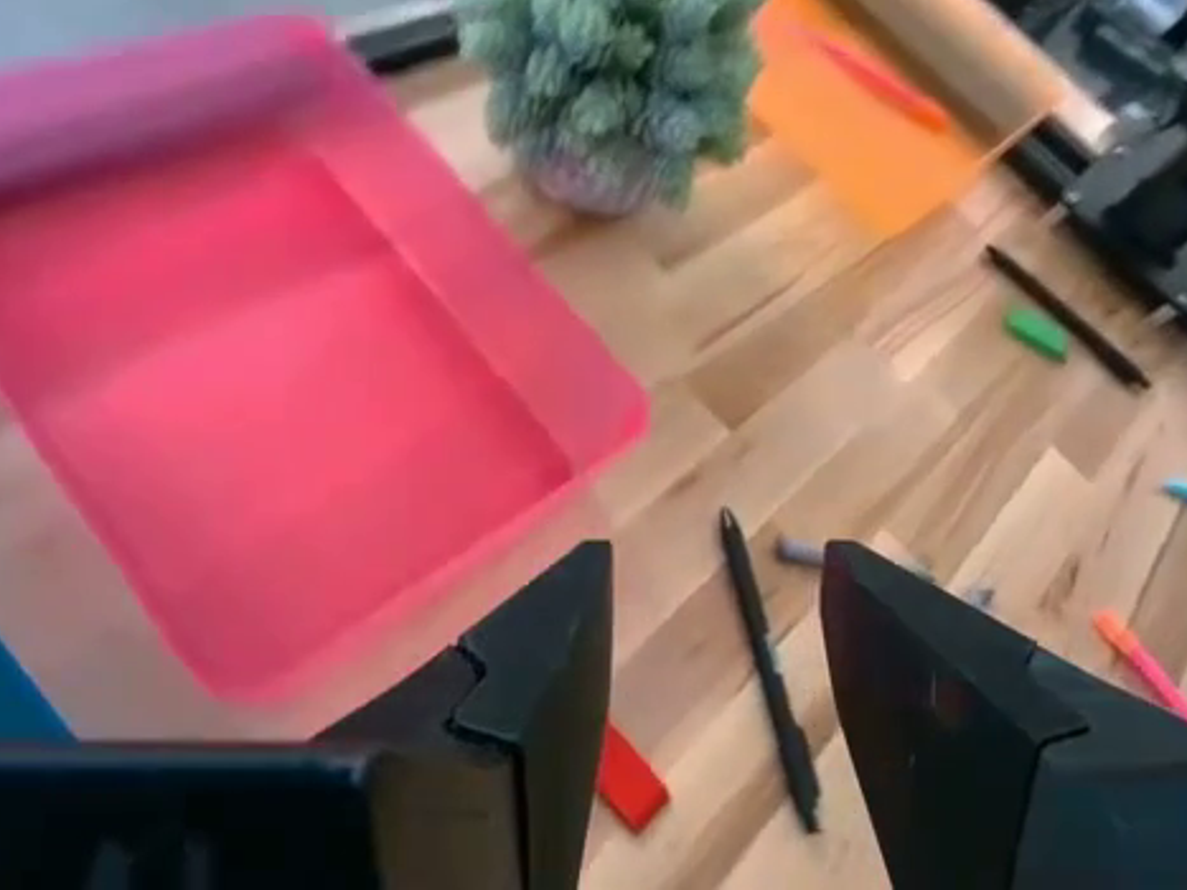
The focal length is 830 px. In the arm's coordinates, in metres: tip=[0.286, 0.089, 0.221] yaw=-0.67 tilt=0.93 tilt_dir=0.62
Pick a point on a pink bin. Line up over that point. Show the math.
Pink bin: at (308, 382)
Spot straight below the gripper: (466, 801)
Gap right in the image ≈ -0.088 m
Gap up in the image ≈ 0.165 m
Image right, in the arm's axes = (cos(yaw), sin(yaw)) = (cos(-0.67), sin(-0.67)) = (0.784, -0.621)
Image up, in the arm's axes = (-sin(yaw), cos(yaw)) = (0.621, 0.784)
Move = gap right × image right + gap up × image up = -0.088 × (0.784, -0.621) + 0.165 × (0.621, 0.784) = (0.033, 0.184) m
Target = tip + move = (0.286, 0.089) + (0.033, 0.184) = (0.319, 0.273) m
Length of the move = √(0.033² + 0.184²) = 0.187 m
Lined up before moving (within 0.02 m)? 0.187 ≥ 0.02, so no
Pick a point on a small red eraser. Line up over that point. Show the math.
Small red eraser: at (631, 787)
Spot straight below the gripper: (466, 801)
Gap right in the image ≈ 0.063 m
Gap up in the image ≈ 0.007 m
Image right, in the arm's axes = (cos(yaw), sin(yaw)) = (cos(-0.67), sin(-0.67)) = (0.784, -0.621)
Image up, in the arm's axes = (-sin(yaw), cos(yaw)) = (0.621, 0.784)
Move = gap right × image right + gap up × image up = 0.063 × (0.784, -0.621) + 0.007 × (0.621, 0.784) = (0.054, -0.034) m
Target = tip + move = (0.286, 0.089) + (0.054, -0.034) = (0.340, 0.055) m
Length of the move = √(0.054² + (-0.034)²) = 0.064 m
Lined up before moving (within 0.02 m)? 0.064 ≥ 0.02, so no
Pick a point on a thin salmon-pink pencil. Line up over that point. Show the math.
Thin salmon-pink pencil: at (1117, 634)
Spot straight below the gripper: (466, 801)
Gap right in the image ≈ 0.341 m
Gap up in the image ≈ 0.095 m
Image right, in the arm's axes = (cos(yaw), sin(yaw)) = (cos(-0.67), sin(-0.67)) = (0.784, -0.621)
Image up, in the arm's axes = (-sin(yaw), cos(yaw)) = (0.621, 0.784)
Move = gap right × image right + gap up × image up = 0.341 × (0.784, -0.621) + 0.095 × (0.621, 0.784) = (0.326, -0.137) m
Target = tip + move = (0.286, 0.089) + (0.326, -0.137) = (0.612, -0.048) m
Length of the move = √(0.326² + (-0.137)²) = 0.354 m
Lined up before moving (within 0.02 m)? 0.354 ≥ 0.02, so no
